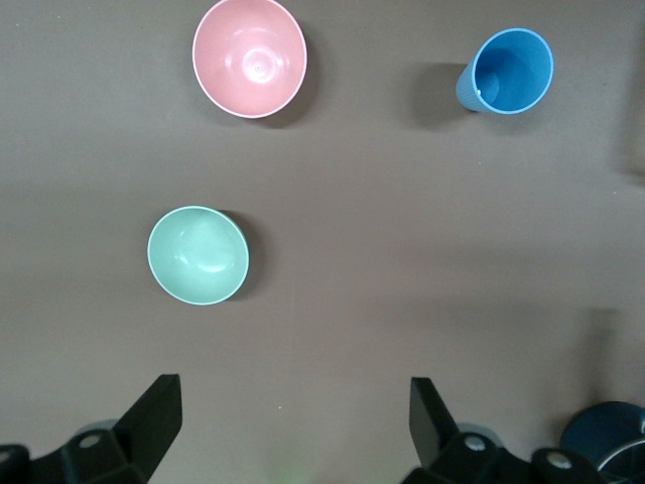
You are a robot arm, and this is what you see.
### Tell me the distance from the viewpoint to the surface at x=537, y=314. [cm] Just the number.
56.6

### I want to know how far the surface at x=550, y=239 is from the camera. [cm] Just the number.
54.1

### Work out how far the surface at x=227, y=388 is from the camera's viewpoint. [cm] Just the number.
61.6

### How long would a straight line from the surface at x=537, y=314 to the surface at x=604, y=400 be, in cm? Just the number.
18.3

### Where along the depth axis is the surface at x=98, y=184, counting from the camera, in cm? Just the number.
55.1

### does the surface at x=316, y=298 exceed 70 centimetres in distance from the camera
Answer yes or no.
no

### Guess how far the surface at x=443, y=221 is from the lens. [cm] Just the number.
54.2

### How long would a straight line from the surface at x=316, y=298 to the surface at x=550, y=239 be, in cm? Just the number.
34.1

